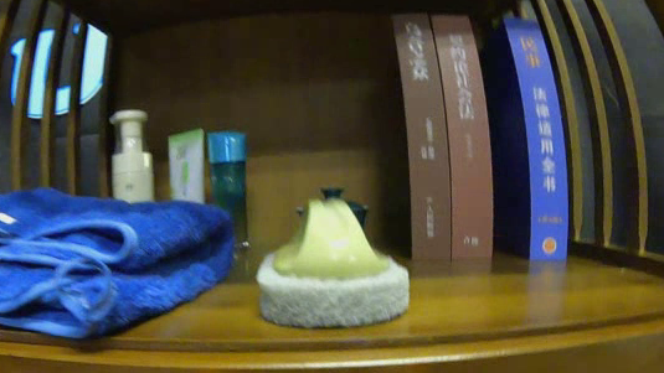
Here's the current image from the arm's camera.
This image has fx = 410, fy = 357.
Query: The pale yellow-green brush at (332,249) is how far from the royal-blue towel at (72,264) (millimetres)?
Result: distance from the royal-blue towel at (72,264) to the pale yellow-green brush at (332,249) is roughly 123 mm
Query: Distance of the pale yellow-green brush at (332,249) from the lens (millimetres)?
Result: Relative to the camera, the pale yellow-green brush at (332,249) sits at a depth of 178 mm.
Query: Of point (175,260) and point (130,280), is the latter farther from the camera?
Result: No
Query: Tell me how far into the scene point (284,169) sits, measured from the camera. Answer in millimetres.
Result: The distance between the camera and point (284,169) comes out to 507 mm.
